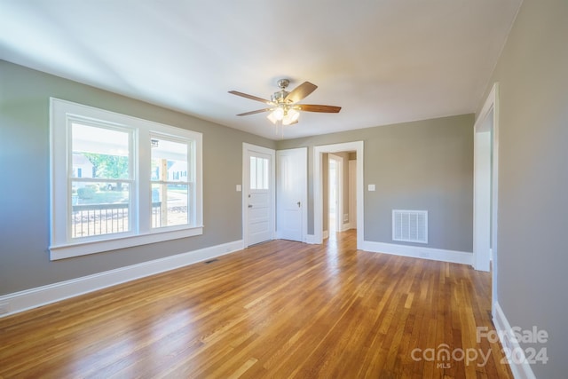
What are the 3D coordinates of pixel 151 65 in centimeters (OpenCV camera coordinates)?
(-136, -128, 241)

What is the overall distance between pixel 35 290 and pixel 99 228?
0.83 metres

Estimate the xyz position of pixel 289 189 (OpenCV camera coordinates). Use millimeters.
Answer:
(143, 0, 5820)

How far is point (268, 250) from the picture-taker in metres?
4.88

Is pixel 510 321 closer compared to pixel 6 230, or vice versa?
pixel 510 321

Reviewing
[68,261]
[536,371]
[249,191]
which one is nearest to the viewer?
[536,371]

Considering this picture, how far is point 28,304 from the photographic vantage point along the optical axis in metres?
2.45

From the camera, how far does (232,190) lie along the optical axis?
483cm

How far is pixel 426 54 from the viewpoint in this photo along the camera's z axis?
2.22 meters

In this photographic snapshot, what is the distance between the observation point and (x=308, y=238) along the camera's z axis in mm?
5523

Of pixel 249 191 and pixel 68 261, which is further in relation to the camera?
pixel 249 191

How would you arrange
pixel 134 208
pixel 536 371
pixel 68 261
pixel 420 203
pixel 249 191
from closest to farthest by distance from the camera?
pixel 536 371 < pixel 68 261 < pixel 134 208 < pixel 420 203 < pixel 249 191

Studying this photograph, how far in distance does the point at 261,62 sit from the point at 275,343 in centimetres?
256

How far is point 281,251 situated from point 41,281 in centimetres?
345

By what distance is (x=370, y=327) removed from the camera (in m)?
2.14

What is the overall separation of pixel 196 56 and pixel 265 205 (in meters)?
3.89

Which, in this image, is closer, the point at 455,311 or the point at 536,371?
the point at 536,371

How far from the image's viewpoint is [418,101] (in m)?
3.39

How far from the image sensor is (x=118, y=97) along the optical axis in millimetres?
3160

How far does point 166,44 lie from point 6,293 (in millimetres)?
2900

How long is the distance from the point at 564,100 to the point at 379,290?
8.26 ft

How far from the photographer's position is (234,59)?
7.57ft

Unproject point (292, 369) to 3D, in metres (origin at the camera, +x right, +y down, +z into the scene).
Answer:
(0.06, 1.25, 1.63)
